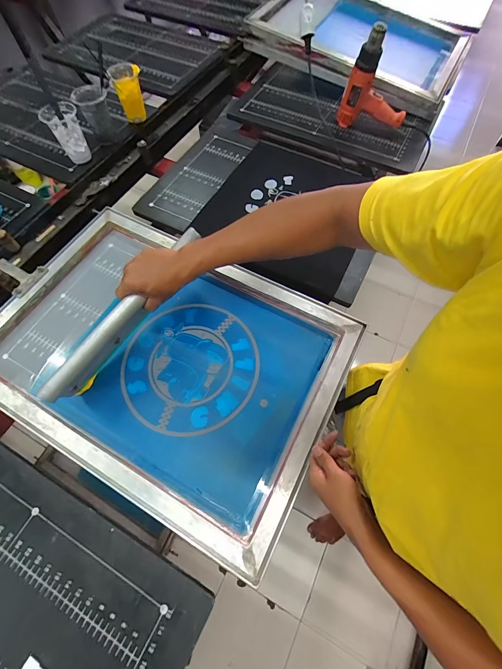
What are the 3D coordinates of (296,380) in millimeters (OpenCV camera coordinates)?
(88, 87, 560)

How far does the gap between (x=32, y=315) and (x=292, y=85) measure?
3.557ft

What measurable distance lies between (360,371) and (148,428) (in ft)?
1.34

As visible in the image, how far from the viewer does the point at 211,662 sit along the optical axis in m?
1.03

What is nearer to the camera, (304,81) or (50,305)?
(50,305)

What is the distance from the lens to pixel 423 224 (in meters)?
0.27

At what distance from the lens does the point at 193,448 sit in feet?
1.66

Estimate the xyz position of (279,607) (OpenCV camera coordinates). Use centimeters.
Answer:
(10.9, 103.8, 111.3)

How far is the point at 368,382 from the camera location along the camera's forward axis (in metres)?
0.53

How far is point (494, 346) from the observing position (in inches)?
8.35

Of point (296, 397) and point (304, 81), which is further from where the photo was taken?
point (304, 81)

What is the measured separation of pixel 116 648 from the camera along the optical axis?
399 mm

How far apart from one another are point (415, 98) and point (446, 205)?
976 mm

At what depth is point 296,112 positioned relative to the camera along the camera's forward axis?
37.56 inches

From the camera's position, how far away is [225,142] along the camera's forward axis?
87.9 centimetres

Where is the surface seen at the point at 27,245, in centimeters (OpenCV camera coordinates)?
(-53.4, -21.1, 69.7)

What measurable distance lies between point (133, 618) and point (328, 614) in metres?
1.06

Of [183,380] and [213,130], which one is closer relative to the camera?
[183,380]

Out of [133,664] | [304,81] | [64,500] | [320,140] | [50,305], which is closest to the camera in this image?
[133,664]

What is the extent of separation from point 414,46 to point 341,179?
61.9 centimetres

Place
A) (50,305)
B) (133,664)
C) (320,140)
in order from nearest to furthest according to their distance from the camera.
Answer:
(133,664)
(50,305)
(320,140)

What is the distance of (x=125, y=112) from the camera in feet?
2.99

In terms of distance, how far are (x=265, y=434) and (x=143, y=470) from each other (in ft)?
0.70
